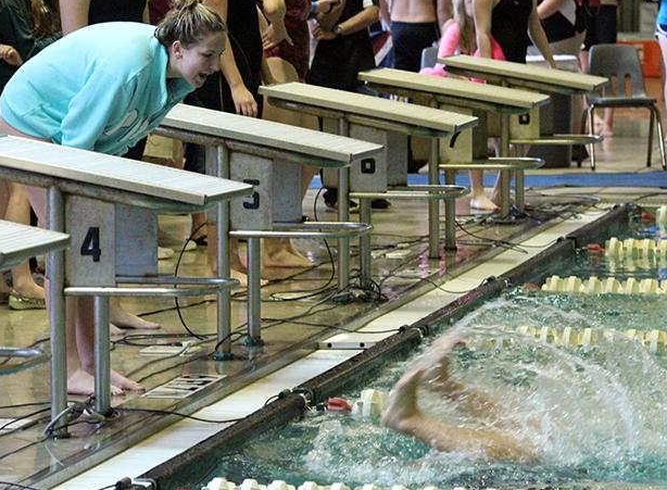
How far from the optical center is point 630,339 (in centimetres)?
885

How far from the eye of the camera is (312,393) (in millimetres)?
7679

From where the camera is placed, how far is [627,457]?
674 centimetres

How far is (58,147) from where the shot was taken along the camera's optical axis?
7.38m

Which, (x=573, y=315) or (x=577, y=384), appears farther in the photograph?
(x=573, y=315)

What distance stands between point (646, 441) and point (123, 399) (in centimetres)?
165

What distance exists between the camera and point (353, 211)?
15.2 metres

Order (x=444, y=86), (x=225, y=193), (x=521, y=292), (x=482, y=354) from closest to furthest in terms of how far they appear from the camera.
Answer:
(x=225, y=193) < (x=482, y=354) < (x=521, y=292) < (x=444, y=86)

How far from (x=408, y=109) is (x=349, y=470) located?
4951 mm

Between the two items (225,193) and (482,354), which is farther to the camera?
(482,354)

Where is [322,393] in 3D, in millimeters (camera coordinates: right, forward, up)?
(-35, 7779, -452)

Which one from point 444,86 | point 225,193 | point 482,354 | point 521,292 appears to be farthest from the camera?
point 444,86

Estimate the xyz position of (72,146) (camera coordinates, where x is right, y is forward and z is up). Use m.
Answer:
(-0.78, 7.63, 0.29)

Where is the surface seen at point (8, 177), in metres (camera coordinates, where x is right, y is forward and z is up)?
(-0.89, 6.98, 0.18)

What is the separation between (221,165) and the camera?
9.14 m

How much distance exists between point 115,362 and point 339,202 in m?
2.29

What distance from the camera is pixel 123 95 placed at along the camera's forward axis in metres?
7.34

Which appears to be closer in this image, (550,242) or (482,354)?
(482,354)

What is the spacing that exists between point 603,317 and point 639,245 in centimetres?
300

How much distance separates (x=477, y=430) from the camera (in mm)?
7070

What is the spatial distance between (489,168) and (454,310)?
10.5 ft

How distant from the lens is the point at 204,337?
9.31 m

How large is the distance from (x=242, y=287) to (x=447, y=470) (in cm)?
433
